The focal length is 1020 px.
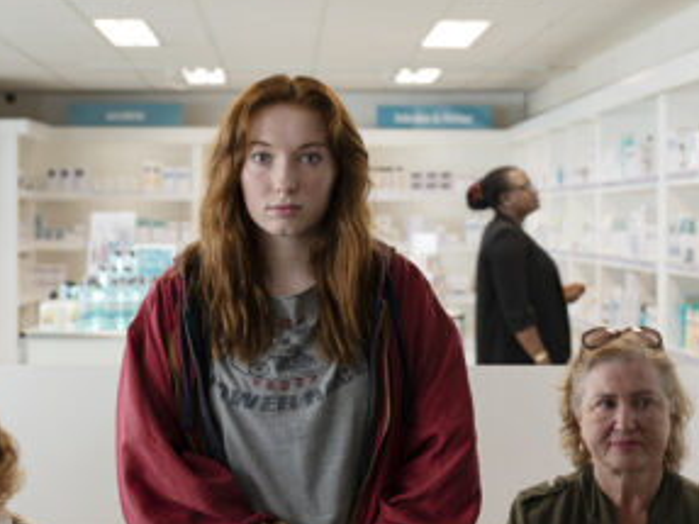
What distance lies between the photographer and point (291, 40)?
7050mm

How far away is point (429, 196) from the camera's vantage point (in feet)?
30.9

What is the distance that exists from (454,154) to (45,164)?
407cm

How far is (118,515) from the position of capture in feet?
8.26

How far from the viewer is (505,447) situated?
8.53 feet

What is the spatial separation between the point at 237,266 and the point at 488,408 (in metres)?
1.22

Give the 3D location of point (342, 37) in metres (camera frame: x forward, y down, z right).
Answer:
(6.98, -1.55, -0.05)

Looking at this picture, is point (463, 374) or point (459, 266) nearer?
point (463, 374)

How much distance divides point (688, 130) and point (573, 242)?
188 cm

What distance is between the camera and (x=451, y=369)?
63.9 inches

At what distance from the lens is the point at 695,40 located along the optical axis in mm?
5845

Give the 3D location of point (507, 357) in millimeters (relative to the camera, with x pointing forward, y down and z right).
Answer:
(4409, 400, 667)

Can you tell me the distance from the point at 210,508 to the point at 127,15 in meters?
5.16

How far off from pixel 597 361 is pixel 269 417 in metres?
0.67

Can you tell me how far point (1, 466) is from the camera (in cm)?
211

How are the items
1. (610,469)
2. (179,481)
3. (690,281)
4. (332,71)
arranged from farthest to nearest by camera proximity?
(332,71) > (690,281) > (610,469) > (179,481)

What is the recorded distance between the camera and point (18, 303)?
8.92 m

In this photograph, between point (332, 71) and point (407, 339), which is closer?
point (407, 339)

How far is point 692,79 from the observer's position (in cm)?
523

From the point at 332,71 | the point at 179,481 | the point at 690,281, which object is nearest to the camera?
the point at 179,481

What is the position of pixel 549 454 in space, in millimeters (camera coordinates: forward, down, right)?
(2607, 477, 494)

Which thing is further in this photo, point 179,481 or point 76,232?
point 76,232

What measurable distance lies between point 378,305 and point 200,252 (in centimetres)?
29
